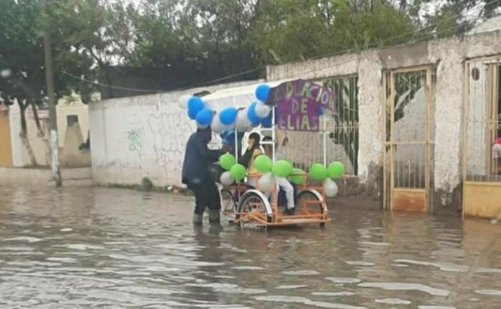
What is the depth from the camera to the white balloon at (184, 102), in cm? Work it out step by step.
Opposite edges: (187, 94), (181, 107)
Real size parallel to the image plane ~ 25.5 cm
Apparent size = sqrt((187 - 181)**2 + (107 - 94)**2) = 14 px
Focal length ~ 710 px
Depth = focal length * real size / apparent size = 710 * 25.5 / 14 = 1293.2 cm
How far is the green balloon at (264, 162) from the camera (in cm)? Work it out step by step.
Opposite edges: (253, 164), (272, 164)
Real size parallel to the image plane ~ 29.3 cm
Apparent size = 272 - 253 = 19 px
Depth = focal length * real size / apparent size = 710 * 29.3 / 19 = 1094.9 cm
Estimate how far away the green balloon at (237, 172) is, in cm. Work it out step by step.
Opposite edges: (237, 163), (237, 181)
Real size parallel to the image plane ~ 27.8 cm
Apparent size = 181 - 163 = 18 px
Depth = focal length * real size / apparent size = 710 * 27.8 / 18 = 1096.6 cm
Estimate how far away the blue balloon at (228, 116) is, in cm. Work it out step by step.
Opposite edges: (218, 116), (236, 116)
Real size parallel to the image plane ~ 28.3 cm
Apparent size = 236 - 218 = 18 px
Depth = focal length * real size / apparent size = 710 * 28.3 / 18 = 1116.3 cm
